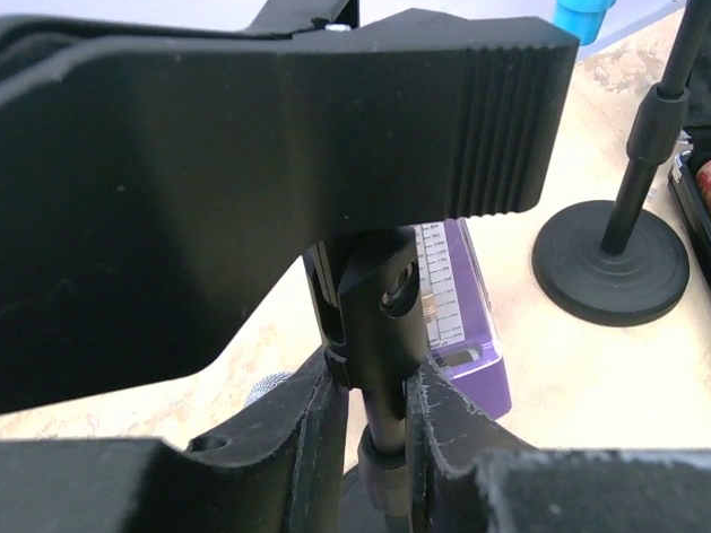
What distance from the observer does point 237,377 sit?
0.356 meters

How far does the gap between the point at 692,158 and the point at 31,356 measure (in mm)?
425

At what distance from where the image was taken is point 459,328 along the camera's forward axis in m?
0.250

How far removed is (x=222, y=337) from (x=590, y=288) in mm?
311

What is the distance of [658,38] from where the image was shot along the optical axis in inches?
20.01

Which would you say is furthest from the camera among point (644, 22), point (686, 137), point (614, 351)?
point (644, 22)

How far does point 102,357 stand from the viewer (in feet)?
0.212

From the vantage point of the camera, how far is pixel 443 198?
86 mm

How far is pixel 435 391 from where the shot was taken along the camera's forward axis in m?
0.099

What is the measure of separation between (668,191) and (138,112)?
1.421 feet

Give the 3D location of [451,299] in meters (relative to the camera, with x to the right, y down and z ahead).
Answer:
(0.047, 0.016, 0.234)

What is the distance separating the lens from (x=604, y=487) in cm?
3.1

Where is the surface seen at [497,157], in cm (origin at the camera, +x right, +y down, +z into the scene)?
(2.6, -1.9, 8.5)

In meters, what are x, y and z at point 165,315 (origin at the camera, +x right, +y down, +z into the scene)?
(-0.025, 0.006, 0.066)

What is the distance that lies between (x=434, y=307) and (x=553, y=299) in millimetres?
148

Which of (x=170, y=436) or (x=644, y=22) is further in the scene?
(x=644, y=22)

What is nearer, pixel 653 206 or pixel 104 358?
pixel 104 358

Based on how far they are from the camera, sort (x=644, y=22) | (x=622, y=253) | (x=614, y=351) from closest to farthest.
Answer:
(x=614, y=351), (x=622, y=253), (x=644, y=22)

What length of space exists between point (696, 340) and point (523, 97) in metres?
0.308

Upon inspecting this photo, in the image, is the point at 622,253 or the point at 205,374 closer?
the point at 622,253

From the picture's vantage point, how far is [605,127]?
0.439 metres

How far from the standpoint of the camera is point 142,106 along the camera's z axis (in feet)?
0.180

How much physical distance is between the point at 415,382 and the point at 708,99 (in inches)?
15.27
